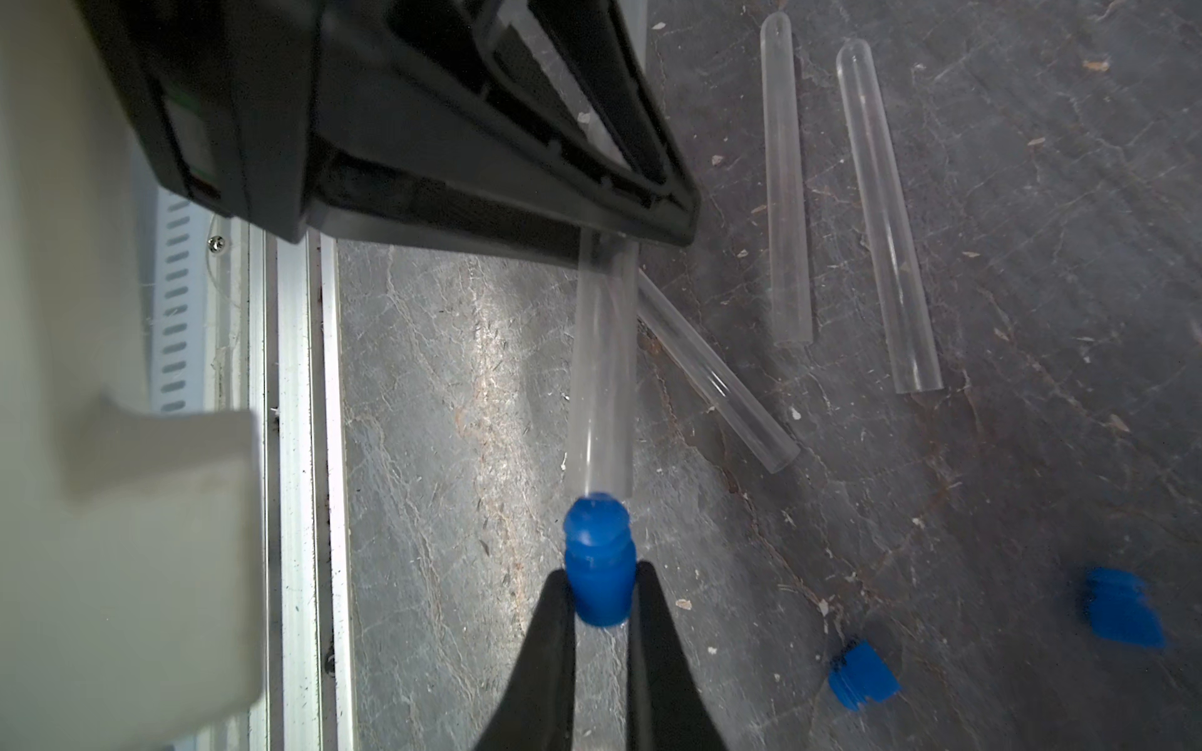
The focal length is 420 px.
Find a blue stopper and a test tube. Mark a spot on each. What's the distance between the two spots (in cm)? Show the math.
Blue stopper: at (598, 554), depth ≈ 8.4 cm
Test tube: at (886, 220), depth ≈ 17.4 cm
Gap in the image plane ≈ 15.1 cm
Depth gap = 17.4 - 8.4 = 9.0 cm
Total distance = sqrt(gap in the image plane^2 + depth gap^2) = sqrt(15.1^2 + 9.0^2) = 17.6 cm
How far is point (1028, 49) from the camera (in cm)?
18.4
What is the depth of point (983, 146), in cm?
18.2
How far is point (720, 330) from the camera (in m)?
0.19
